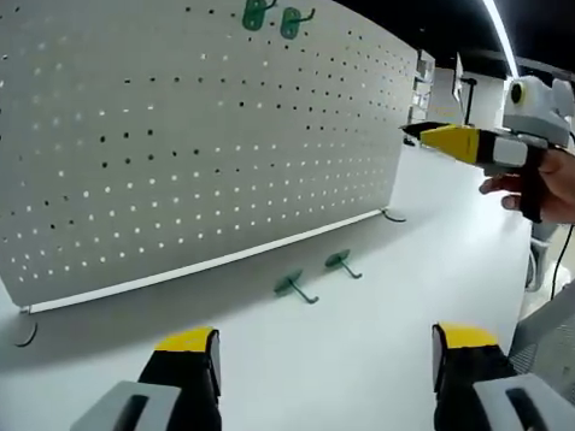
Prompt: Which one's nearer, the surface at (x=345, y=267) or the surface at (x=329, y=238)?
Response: the surface at (x=345, y=267)

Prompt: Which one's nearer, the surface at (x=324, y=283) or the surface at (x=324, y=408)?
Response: the surface at (x=324, y=408)

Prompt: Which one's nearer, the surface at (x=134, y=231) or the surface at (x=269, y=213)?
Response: the surface at (x=134, y=231)

